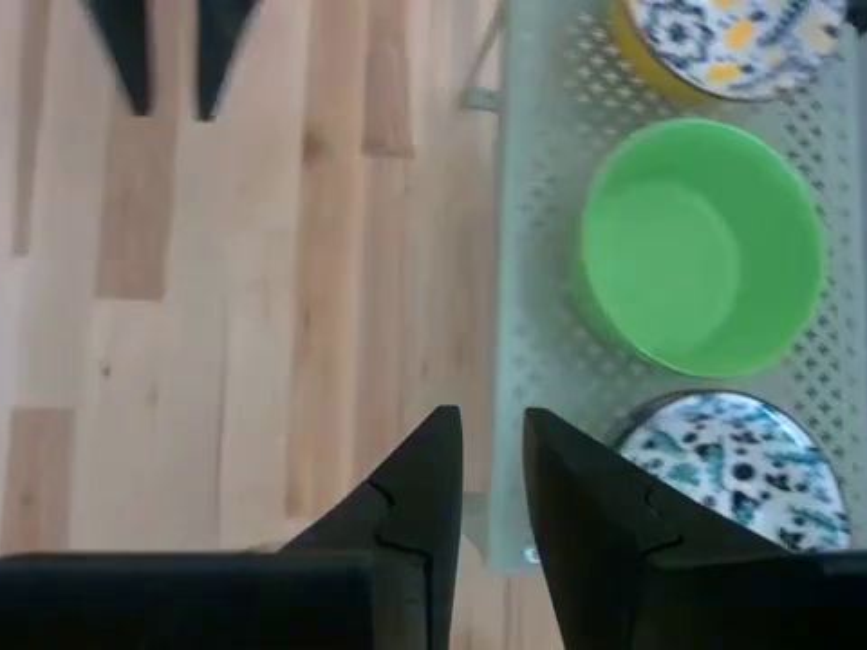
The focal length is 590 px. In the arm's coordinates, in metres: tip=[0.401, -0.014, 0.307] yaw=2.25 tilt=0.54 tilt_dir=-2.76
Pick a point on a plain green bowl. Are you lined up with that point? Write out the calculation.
Plain green bowl: at (699, 273)
Spot straight below the gripper: (372, 422)
Offset right in the image ≈ 0.159 m
Offset up in the image ≈ 0.077 m
Image right, in the arm's axes = (cos(yaw), sin(yaw)) = (cos(2.25), sin(2.25)) = (-0.628, 0.778)
Image up, in the arm's axes = (-sin(yaw), cos(yaw)) = (-0.778, -0.628)
Move = offset right × image right + offset up × image up = 0.159 × (-0.628, 0.778) + 0.077 × (-0.778, -0.628) = (-0.160, 0.075) m
Target = tip + move = (0.401, -0.014) + (-0.160, 0.075) = (0.241, 0.061) m
Length of the move = √((-0.160)² + 0.075²) = 0.177 m
Lined up (within 0.02 m)? 0.177 ≥ 0.02, so no
